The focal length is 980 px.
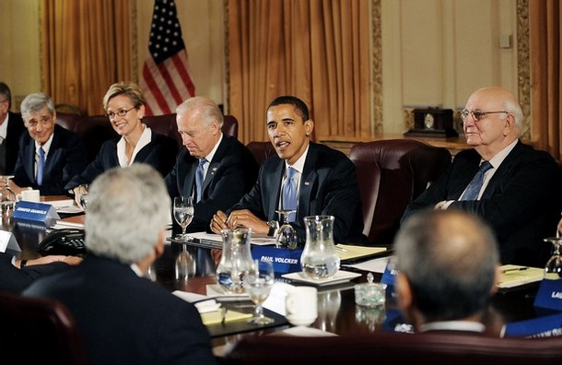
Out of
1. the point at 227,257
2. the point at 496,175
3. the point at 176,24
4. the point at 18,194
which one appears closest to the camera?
the point at 227,257

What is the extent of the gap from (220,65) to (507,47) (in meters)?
3.09

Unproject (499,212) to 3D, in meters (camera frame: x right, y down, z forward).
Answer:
(0.86, 0.12, 3.87)

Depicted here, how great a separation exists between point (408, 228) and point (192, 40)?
7270mm

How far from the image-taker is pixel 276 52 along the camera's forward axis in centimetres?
771

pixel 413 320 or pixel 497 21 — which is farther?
pixel 497 21

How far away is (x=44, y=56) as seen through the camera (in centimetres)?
1037

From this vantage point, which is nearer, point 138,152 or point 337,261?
point 337,261

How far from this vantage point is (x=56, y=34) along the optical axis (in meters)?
10.2

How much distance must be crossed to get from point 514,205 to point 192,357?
2166 millimetres

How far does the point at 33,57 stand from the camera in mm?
10539

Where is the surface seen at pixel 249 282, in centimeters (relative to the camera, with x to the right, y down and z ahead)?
(-8, 26, 259)

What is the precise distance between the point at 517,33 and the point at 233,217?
106 inches

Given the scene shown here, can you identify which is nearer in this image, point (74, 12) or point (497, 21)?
point (497, 21)

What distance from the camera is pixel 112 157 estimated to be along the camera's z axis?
5.94 meters

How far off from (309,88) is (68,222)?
10.8ft

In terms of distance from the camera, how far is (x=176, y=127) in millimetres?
6379

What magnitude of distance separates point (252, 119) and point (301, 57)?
2.65ft

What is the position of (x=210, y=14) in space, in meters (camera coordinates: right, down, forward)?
(-0.62, -1.47, 8.57)

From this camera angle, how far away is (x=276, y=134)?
14.6 ft

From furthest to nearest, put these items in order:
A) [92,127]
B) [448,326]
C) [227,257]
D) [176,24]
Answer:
[176,24] → [92,127] → [227,257] → [448,326]

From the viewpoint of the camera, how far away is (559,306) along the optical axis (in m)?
2.63

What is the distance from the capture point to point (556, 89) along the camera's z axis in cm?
572
